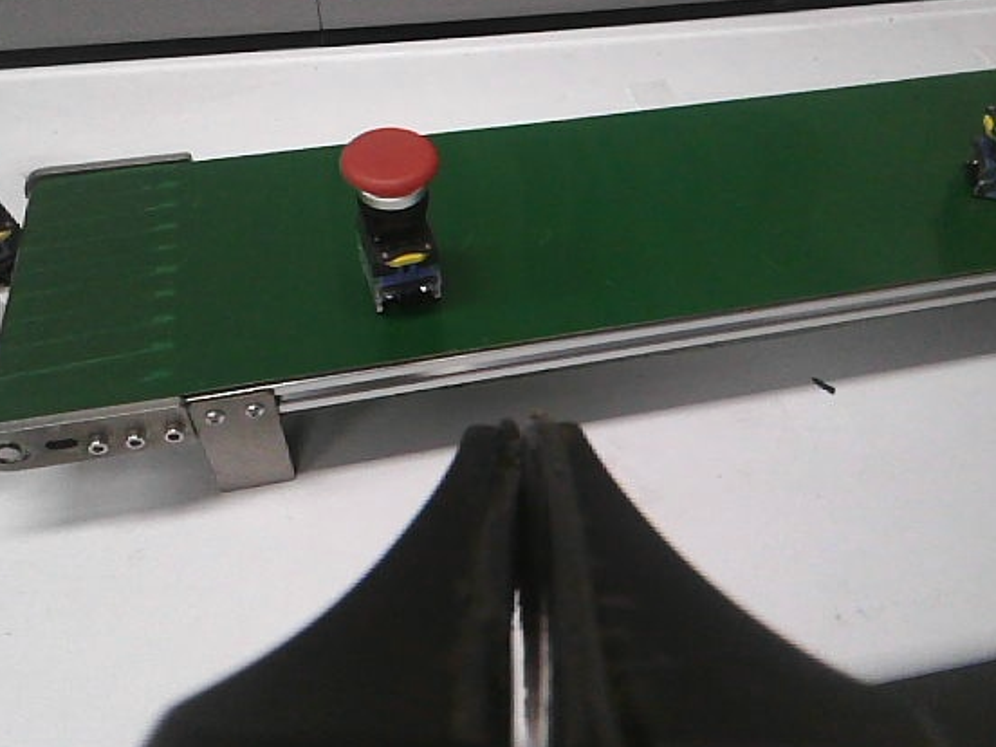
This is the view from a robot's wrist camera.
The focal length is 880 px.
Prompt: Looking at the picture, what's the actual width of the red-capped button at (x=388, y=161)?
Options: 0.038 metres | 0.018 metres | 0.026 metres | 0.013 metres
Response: 0.038 metres

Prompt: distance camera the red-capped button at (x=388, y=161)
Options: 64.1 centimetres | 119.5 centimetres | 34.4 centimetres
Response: 34.4 centimetres

